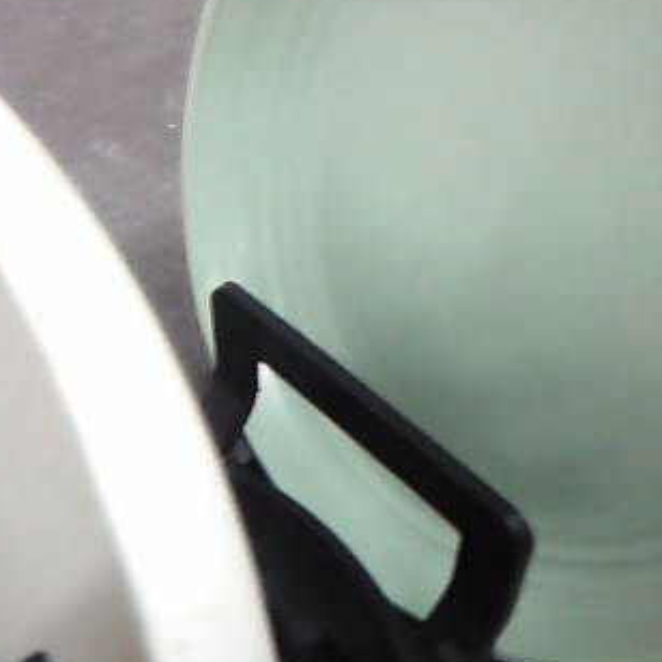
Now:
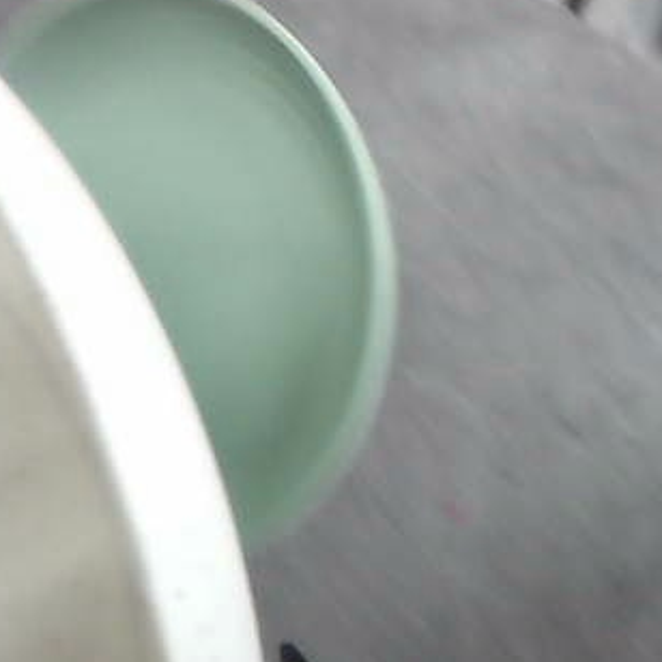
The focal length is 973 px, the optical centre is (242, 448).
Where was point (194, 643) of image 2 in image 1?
moved
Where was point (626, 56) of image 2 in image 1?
out of view
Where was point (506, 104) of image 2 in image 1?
out of view
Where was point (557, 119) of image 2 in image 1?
out of view
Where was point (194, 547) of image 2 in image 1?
moved
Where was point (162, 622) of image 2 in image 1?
moved
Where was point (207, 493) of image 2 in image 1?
moved
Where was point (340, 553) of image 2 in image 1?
out of view
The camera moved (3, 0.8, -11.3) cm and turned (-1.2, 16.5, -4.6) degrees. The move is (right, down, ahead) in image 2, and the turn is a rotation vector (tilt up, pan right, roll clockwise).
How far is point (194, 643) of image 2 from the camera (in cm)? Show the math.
Match in image 1: it moved, so can't triangulate
Estimated depth ≈ 8.6 cm
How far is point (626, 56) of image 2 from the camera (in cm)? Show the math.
Match in image 1: out of view, so can't triangulate
Estimated depth ≈ 76.0 cm
